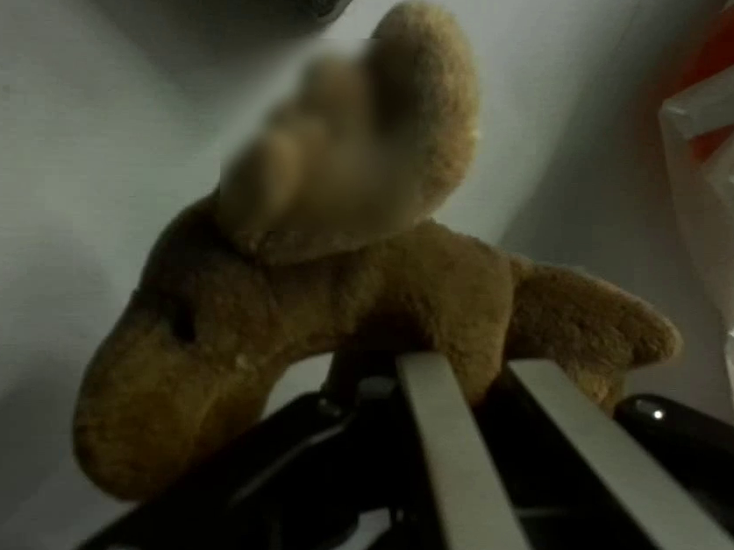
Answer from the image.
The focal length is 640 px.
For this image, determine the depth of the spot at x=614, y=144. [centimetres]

Roughly 26.5cm.

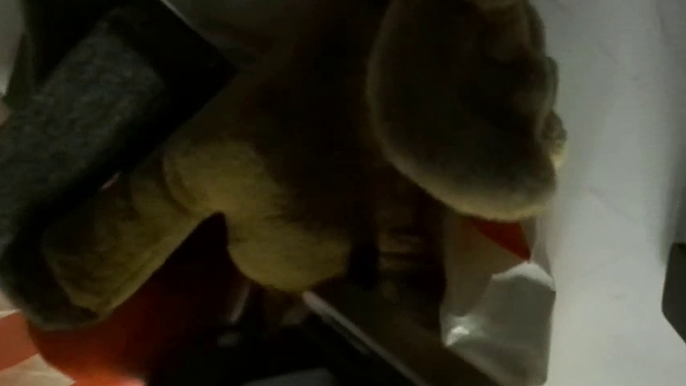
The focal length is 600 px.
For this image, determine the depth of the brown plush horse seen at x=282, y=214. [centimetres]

Roughly 14.6cm.

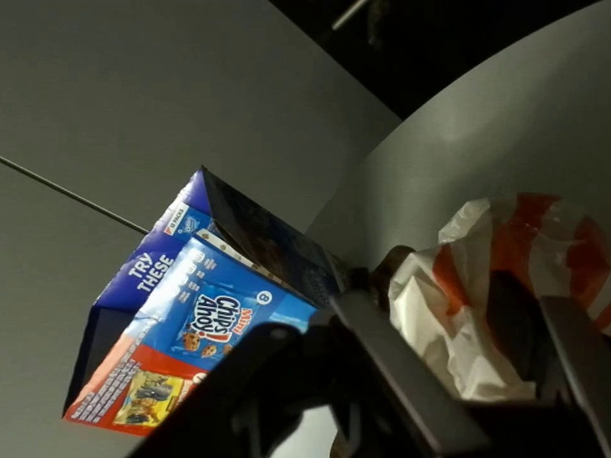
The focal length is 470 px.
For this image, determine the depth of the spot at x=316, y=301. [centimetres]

Roughly 45.5cm.

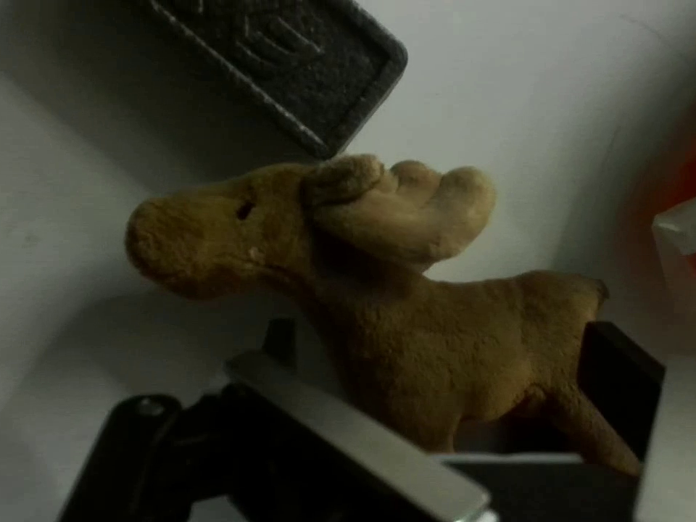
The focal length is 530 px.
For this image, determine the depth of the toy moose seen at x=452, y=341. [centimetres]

Roughly 17.8cm.

